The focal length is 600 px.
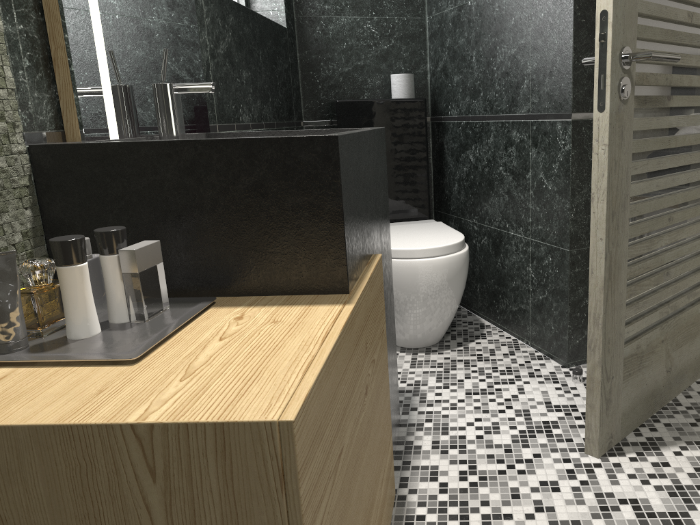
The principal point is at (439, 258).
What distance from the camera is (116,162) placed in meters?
1.18

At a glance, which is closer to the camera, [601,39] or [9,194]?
[9,194]

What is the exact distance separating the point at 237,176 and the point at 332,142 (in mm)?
203

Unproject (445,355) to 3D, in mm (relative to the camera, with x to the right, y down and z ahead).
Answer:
(26, 451, 2775)

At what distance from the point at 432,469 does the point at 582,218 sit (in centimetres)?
118

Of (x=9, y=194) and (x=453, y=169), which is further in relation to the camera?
(x=453, y=169)

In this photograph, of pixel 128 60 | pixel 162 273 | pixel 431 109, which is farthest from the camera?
pixel 162 273

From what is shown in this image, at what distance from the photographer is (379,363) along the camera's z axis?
58.8 inches

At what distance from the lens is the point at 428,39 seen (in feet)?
11.2

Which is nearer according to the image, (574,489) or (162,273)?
(574,489)

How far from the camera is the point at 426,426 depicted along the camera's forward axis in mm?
2145

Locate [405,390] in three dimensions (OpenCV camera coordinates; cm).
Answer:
(-14, 54, 243)

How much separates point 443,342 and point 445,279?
455mm

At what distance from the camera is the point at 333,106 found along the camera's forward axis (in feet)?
10.5

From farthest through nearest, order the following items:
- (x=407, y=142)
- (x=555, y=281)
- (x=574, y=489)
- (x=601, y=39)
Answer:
(x=407, y=142) > (x=555, y=281) > (x=574, y=489) > (x=601, y=39)

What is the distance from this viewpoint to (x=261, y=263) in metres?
1.22

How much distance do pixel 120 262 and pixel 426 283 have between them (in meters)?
1.60

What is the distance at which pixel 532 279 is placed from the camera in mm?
2748

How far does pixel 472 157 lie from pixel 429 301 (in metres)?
0.89

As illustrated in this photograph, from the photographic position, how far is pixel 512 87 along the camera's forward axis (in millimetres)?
2693

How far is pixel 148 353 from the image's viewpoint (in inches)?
37.3

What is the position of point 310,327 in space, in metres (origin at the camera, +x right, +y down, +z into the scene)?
(-0.23, 0.12, 1.04)

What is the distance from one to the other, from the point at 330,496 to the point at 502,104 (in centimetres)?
222
